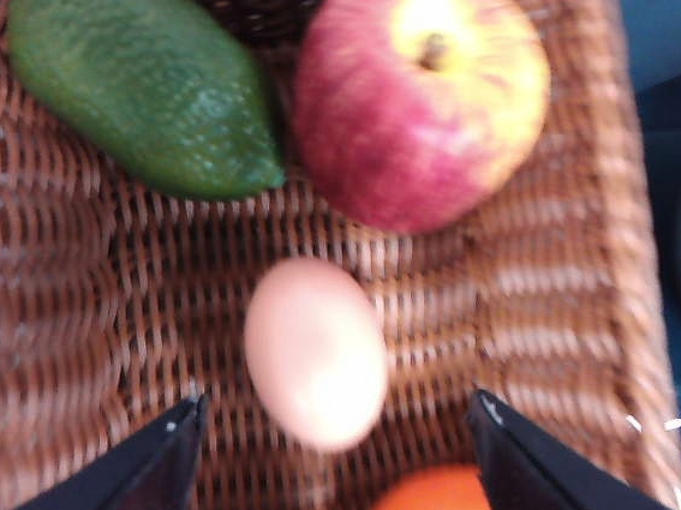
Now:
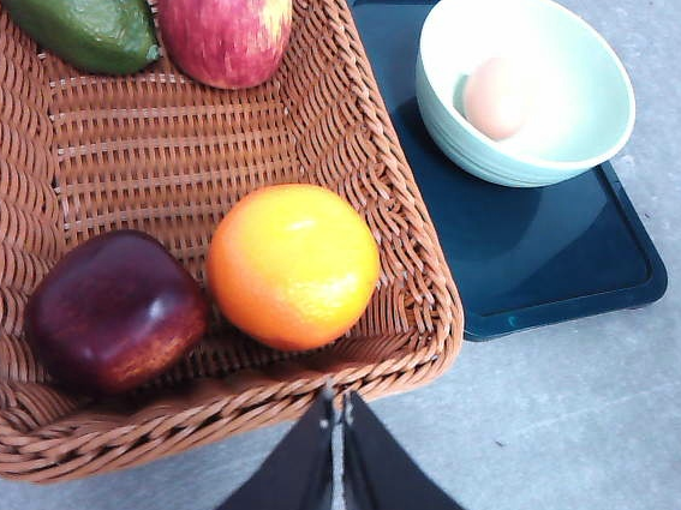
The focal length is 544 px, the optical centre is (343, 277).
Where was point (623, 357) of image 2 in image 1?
out of view
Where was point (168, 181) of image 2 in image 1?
hidden
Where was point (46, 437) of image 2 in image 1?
out of view
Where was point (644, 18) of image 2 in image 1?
out of view
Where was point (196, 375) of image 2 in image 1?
out of view
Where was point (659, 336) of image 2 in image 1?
out of view
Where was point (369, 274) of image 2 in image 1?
out of view
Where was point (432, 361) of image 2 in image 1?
out of view
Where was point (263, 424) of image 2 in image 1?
out of view
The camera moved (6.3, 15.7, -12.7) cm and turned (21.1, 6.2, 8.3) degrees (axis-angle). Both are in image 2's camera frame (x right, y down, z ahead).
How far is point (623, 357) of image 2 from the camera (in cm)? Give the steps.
In image 1: out of view, so can't triangulate
Depth ~ 33.2 cm
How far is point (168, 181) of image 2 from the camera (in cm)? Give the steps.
In image 1: hidden, so can't triangulate
Depth ~ 29.3 cm
